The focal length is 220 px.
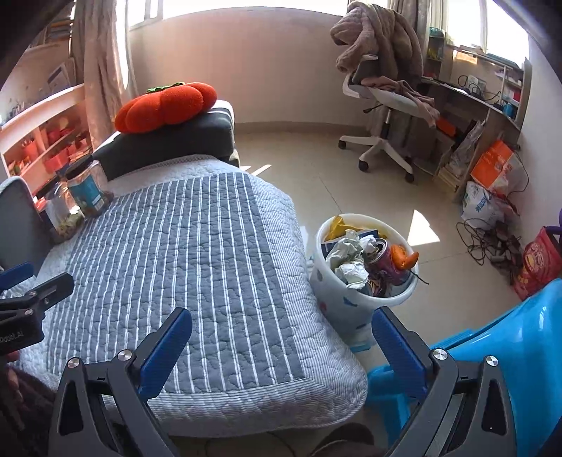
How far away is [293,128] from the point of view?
1.554 metres

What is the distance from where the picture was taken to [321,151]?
132.1cm

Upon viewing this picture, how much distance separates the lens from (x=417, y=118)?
1215 millimetres

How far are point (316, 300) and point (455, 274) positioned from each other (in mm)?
763

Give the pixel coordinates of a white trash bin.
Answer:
(334, 295)

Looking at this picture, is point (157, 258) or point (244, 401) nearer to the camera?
point (244, 401)

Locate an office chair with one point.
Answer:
[379,105]

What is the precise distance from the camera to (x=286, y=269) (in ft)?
1.130

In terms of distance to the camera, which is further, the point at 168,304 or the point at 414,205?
the point at 414,205

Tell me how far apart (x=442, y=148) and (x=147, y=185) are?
79.40 inches

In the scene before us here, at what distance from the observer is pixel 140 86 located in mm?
944

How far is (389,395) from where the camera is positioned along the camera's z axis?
1.117ft

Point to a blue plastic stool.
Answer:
(509, 352)

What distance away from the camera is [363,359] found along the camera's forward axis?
49.7 cm

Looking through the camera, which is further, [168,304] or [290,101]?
[290,101]

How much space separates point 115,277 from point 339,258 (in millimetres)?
398

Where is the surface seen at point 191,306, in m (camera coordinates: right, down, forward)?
(-0.135, 0.088, 0.295)

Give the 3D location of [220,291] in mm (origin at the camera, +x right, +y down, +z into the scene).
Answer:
(-95, 67, 316)

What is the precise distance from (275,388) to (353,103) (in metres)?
1.932

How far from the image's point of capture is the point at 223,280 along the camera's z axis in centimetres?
33.0

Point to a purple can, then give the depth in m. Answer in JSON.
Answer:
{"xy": [386, 262], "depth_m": 0.304}

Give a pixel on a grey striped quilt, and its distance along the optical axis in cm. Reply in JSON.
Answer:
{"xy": [196, 246], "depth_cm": 37.4}
